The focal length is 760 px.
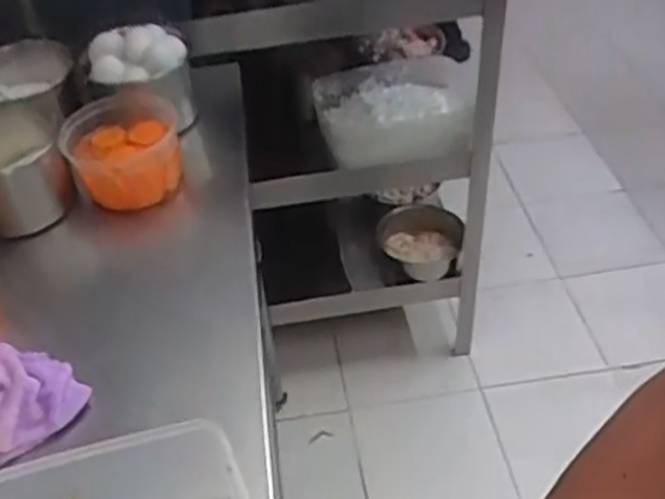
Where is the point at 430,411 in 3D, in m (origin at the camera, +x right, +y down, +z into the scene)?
(0.208, 0.344, 1.612)

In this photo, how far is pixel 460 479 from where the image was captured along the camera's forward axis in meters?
1.60

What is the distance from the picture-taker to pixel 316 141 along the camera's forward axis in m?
1.44

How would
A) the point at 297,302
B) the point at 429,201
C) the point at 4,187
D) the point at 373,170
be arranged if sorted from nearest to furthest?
the point at 4,187 < the point at 373,170 < the point at 297,302 < the point at 429,201

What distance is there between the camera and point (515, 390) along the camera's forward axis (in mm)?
1639

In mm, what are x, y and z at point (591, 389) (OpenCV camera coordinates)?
(566, 306, 1671)

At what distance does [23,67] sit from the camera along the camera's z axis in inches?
40.92

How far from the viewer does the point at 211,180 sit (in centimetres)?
105.0

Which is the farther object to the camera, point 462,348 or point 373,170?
point 462,348

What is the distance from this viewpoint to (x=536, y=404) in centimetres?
164.5

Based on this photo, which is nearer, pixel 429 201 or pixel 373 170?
pixel 373 170

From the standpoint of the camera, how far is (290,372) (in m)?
1.65

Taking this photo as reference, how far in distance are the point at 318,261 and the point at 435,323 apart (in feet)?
1.17

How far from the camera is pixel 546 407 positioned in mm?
1642

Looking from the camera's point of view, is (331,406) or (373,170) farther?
(331,406)

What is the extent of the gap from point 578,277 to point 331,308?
68.5 centimetres

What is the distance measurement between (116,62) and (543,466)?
1.21 meters

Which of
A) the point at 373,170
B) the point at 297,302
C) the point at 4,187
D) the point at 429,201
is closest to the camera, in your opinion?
the point at 4,187

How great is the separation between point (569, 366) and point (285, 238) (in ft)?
2.34

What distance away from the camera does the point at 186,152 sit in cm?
103.9

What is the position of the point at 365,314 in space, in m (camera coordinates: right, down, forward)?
(0.069, 0.139, 1.617)

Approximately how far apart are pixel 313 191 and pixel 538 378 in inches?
27.10

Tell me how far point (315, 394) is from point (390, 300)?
0.27 m
